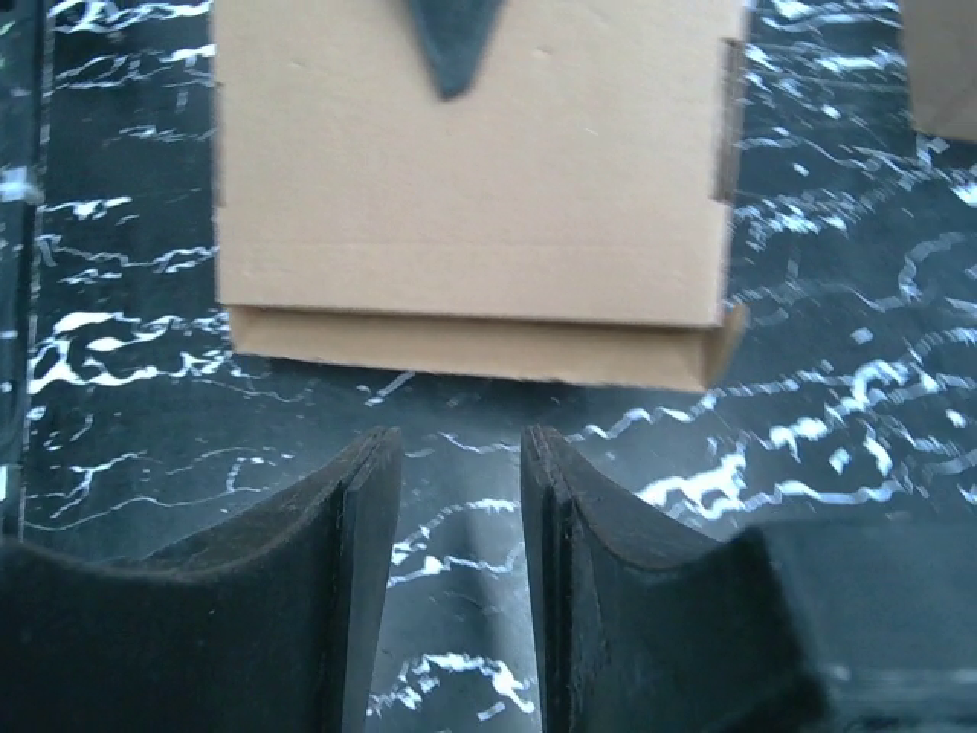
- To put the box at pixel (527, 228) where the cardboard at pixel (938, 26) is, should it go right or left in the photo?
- right
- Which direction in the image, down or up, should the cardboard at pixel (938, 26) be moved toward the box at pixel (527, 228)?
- down
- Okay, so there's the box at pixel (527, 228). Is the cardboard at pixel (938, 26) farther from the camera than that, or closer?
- farther
